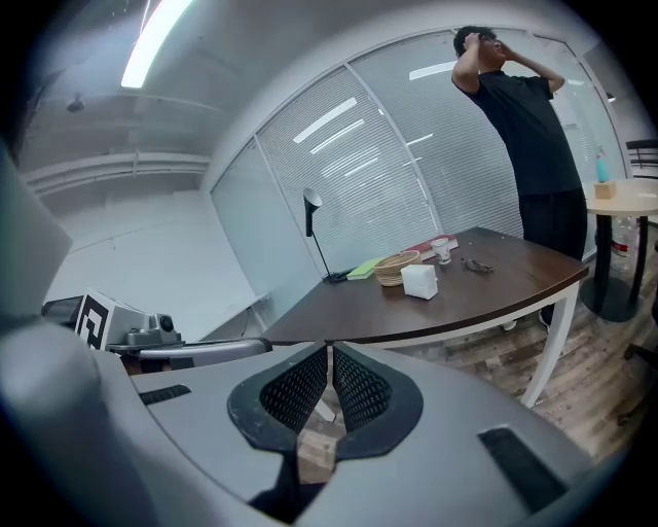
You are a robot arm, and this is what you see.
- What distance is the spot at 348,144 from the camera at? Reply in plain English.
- The camera's distance to the spot at 348,144 comes out to 999 mm.
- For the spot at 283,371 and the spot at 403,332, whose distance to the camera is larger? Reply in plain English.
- As for the spot at 283,371 and the spot at 403,332, the farther away is the spot at 403,332.
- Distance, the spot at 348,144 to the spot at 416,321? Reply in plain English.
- The real-world distance between the spot at 348,144 and the spot at 416,321 is approximately 1236 mm.
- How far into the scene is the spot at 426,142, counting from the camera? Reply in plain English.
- The depth of the spot at 426,142 is 795 mm.
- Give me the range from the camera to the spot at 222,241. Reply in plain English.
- From the lens, the spot at 222,241 is about 1799 mm away.
